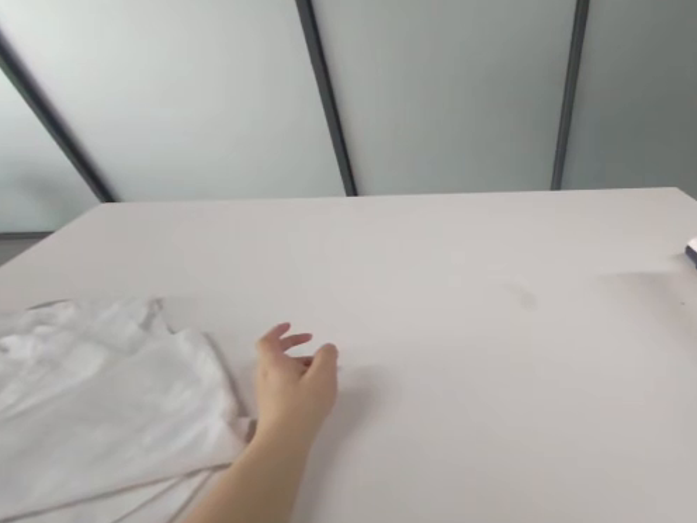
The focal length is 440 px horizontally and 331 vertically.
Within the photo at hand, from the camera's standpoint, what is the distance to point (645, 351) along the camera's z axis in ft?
1.440

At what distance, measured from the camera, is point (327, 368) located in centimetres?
44.7

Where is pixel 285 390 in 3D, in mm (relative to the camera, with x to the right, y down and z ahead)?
(-47, 146, 424)

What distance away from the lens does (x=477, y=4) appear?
1504 mm

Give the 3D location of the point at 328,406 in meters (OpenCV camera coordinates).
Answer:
(-0.013, 0.173, 0.432)

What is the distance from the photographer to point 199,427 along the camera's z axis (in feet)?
1.557

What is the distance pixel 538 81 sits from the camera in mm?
1653

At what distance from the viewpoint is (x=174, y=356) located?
0.582 metres

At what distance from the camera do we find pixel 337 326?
0.596 meters

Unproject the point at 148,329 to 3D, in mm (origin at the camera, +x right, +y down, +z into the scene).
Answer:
(-218, 106, 647)

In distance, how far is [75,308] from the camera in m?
0.714

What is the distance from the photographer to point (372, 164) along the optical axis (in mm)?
2069
